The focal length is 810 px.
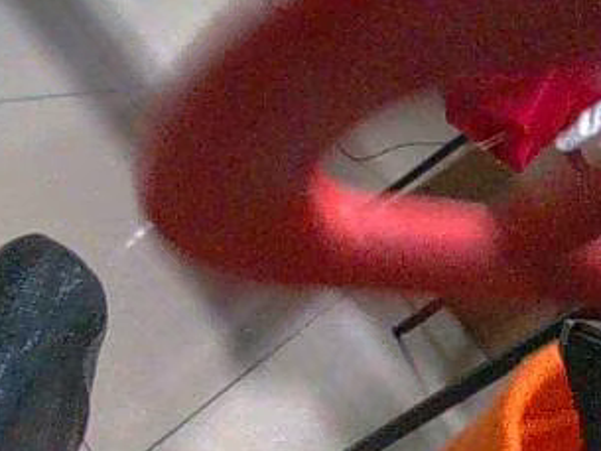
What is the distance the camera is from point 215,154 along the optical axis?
0.095m

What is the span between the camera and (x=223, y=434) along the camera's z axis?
108.5cm

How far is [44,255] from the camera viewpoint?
9.2 centimetres

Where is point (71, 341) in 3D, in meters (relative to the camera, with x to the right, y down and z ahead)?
(-0.025, 0.013, 0.086)

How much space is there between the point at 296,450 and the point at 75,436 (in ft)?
3.734

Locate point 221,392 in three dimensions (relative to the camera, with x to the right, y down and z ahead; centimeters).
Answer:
(-11.3, 24.1, 112.5)

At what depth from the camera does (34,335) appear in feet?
0.258

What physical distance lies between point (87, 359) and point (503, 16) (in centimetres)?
6.0

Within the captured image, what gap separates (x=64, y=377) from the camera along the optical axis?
8.3 centimetres

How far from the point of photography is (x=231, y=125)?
0.302 ft

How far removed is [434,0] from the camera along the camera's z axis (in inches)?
3.10

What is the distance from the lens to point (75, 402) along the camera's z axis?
8.9 centimetres

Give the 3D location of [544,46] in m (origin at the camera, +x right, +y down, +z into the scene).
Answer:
(0.024, -0.018, 0.081)

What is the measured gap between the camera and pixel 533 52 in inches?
3.24
